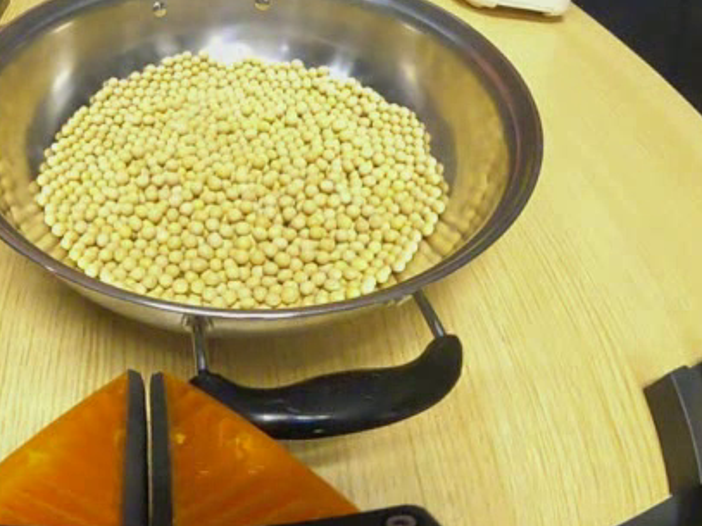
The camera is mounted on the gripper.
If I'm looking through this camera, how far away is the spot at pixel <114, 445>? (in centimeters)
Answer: About 11cm from the camera.
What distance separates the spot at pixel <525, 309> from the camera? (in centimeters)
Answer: Looks like 25cm.
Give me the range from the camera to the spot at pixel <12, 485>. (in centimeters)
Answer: About 9cm from the camera.
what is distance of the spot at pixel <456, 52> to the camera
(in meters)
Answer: I'd estimate 0.27m.
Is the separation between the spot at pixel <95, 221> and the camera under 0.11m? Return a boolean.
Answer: False
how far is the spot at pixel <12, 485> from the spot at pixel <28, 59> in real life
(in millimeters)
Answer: About 228mm, straight-line.
